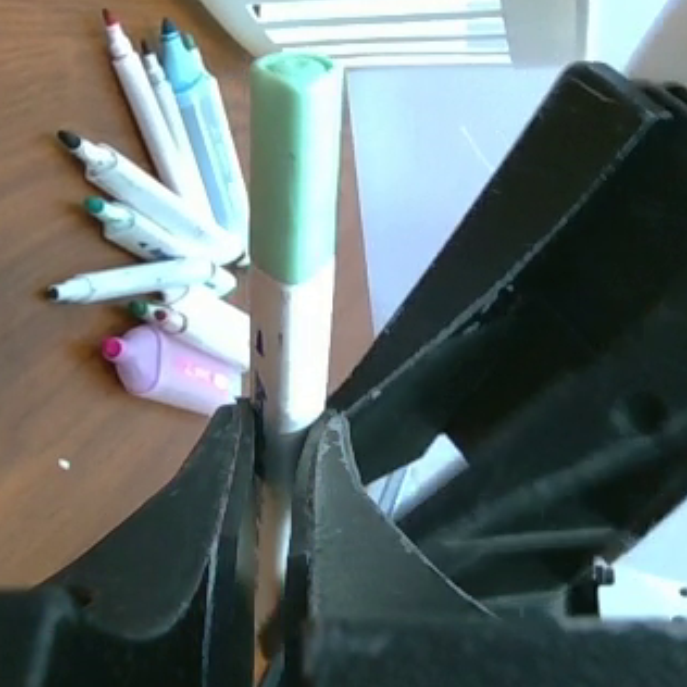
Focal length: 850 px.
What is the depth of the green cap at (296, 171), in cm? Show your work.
Actual size ≈ 3.1 cm
Edges: (296, 53), (296, 281)
Size in the image = 281 − 53 = 228 px
Distance = focal length × actual size / size in the image = 850 × 3.1 / 228 = 11.6 cm
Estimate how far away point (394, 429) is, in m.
0.180
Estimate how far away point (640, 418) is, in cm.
15.4
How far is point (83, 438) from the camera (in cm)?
25.9
